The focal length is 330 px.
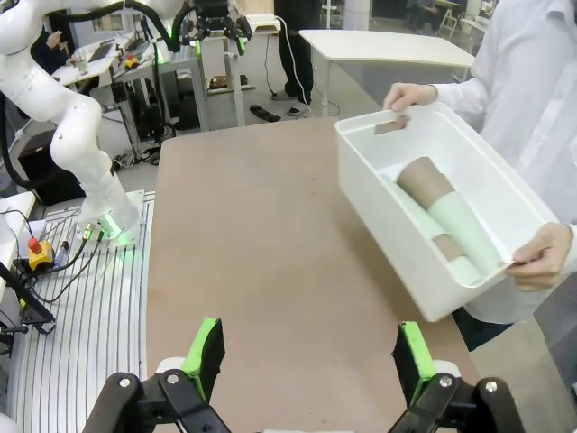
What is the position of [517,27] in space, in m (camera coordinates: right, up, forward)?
(0.392, 0.343, 0.377)

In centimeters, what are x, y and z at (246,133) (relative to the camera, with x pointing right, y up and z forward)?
(-13.7, 30.3, 101.4)

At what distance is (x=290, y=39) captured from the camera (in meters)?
2.129

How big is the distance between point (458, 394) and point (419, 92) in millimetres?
581

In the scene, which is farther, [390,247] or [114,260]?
[114,260]

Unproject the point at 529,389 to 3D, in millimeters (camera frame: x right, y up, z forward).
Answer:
(1235, -829, 1173)

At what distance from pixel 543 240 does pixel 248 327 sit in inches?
19.91

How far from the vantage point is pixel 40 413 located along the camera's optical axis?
530 millimetres

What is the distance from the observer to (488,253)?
1.509 ft

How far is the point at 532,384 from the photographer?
1.187 metres

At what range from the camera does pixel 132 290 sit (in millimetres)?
787

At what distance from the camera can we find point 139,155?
232.3 cm

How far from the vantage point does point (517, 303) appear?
0.524 metres

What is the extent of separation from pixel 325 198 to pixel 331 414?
1.666 feet

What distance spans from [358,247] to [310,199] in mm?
183

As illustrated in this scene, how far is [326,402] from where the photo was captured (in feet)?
1.587

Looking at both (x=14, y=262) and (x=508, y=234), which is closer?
(x=508, y=234)

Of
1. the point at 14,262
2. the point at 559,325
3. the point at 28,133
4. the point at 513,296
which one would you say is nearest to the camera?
the point at 513,296

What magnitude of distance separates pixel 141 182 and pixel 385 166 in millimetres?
1995

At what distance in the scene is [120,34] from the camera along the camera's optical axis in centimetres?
238.5

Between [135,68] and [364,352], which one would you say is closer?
[364,352]

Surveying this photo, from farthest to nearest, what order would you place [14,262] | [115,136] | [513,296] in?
[115,136]
[14,262]
[513,296]

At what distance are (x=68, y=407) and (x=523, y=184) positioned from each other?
1041 millimetres
